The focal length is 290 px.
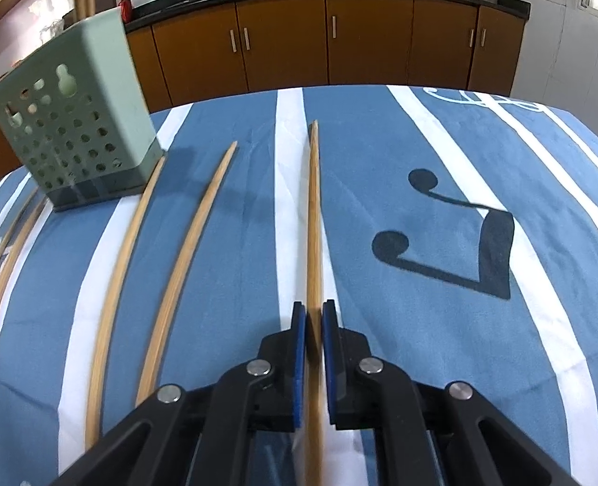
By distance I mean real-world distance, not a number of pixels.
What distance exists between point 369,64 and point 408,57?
209 millimetres

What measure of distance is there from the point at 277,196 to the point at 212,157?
0.078 metres

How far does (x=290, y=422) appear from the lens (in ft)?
0.200

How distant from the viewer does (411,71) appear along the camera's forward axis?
1.188 m

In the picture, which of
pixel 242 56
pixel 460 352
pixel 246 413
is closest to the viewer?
pixel 246 413

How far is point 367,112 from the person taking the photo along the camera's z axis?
0.259 meters

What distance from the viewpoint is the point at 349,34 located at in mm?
1033

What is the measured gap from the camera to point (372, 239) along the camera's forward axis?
0.515 feet

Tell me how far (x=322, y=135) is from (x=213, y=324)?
0.174 metres

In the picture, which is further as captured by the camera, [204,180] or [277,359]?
[204,180]

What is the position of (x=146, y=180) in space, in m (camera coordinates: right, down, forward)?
(-0.121, -0.049, 0.203)

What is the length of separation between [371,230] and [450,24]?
1498 millimetres

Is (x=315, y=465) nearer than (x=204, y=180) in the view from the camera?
Yes

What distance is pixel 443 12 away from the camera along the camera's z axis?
0.924 m

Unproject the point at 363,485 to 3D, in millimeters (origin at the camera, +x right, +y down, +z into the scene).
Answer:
(23, 94, 81)

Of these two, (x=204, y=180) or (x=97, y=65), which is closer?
(x=97, y=65)

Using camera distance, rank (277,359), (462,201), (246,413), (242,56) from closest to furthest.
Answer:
(246,413) → (277,359) → (462,201) → (242,56)

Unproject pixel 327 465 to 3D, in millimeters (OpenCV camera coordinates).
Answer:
(10, 87, 88)

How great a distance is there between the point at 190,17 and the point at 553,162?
1.314 m

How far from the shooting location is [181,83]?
3.648 ft

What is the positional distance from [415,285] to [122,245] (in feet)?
0.599

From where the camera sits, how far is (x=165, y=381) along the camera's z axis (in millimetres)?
114

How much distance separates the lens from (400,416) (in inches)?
2.12
